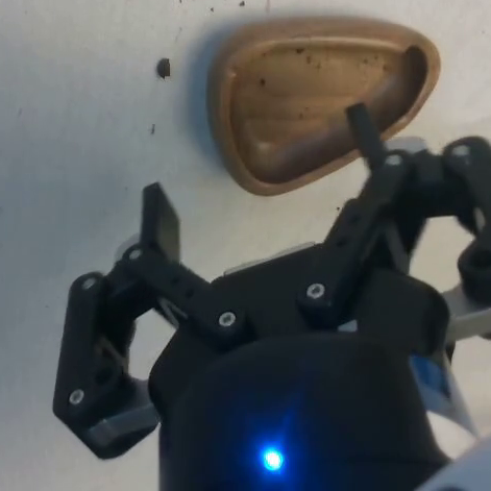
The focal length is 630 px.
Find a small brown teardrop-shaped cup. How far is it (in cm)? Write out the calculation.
Location: (287, 76)
Edge pixels: (213, 132), (428, 38)
Span in the image = √((428 - 213)² + (132 - 38)²) = 235 px
Actual span ≈ 9.4 cm
Distance from the camera = focal length × actual span / span in the image = 630 × 9.4 / 235 = 25.2 cm
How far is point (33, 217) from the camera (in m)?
0.310
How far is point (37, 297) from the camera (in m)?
0.342
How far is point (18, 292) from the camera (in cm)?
33.8
